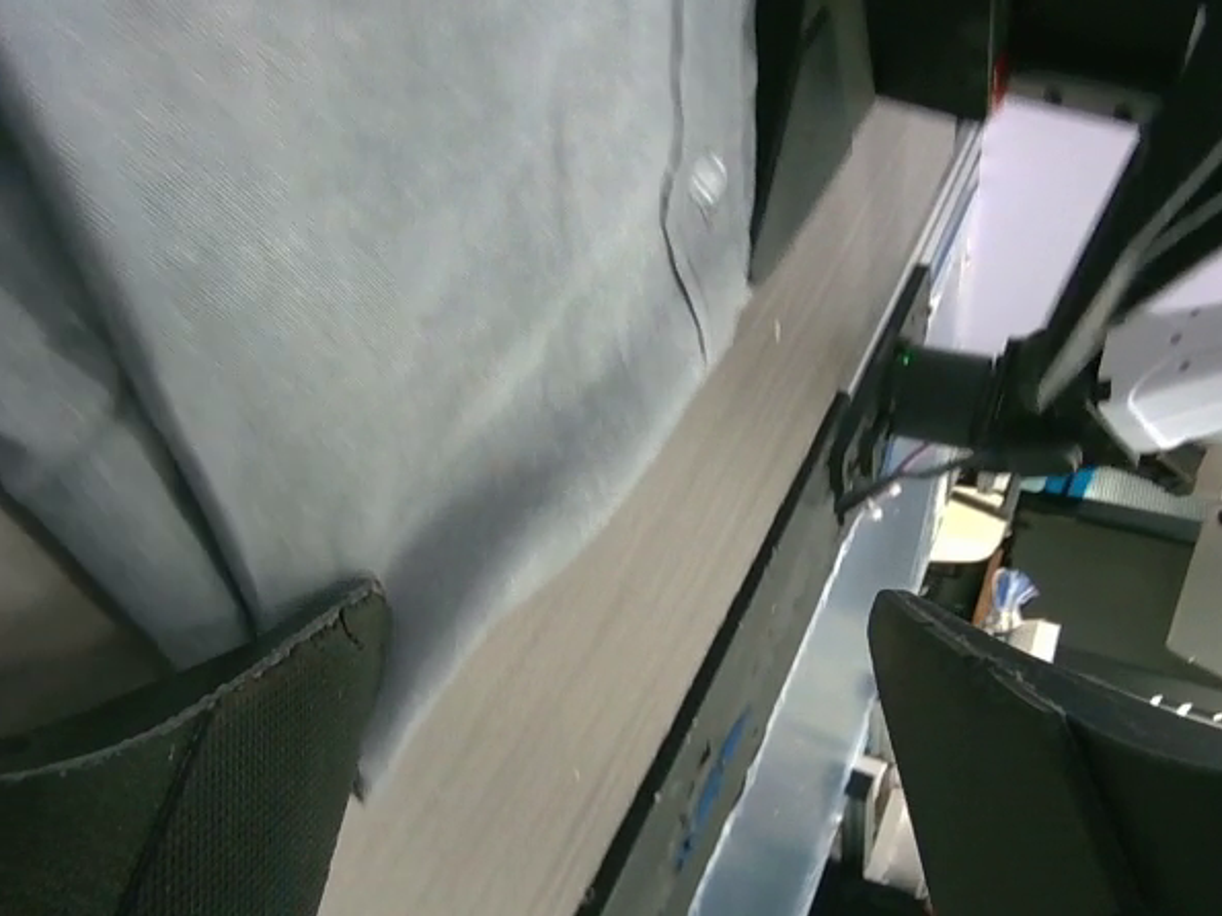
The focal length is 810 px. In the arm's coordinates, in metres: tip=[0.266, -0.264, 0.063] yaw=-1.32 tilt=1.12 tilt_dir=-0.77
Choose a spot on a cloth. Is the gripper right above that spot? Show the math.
Cloth: pixel (364, 268)
Going straight down, the gripper lands at: (453, 545)
Gap right in the image ~ -0.017 m
Gap up in the image ~ 0.058 m
Image right, in the arm's axes = (cos(yaw), sin(yaw)) = (cos(-1.32), sin(-1.32)) = (0.248, -0.969)
Image up, in the arm's axes = (-sin(yaw), cos(yaw)) = (0.969, 0.248)
Move = gap right * image right + gap up * image up = -0.017 * (0.248, -0.969) + 0.058 * (0.969, 0.248) = (0.052, 0.031) m
Target = tip + move = (0.266, -0.264) + (0.052, 0.031) = (0.318, -0.233) m
Length of the move = sqrt(0.052**2 + 0.031**2) = 0.061 m
Lined up (within 0.02 m)? 0.061 >= 0.02, so no
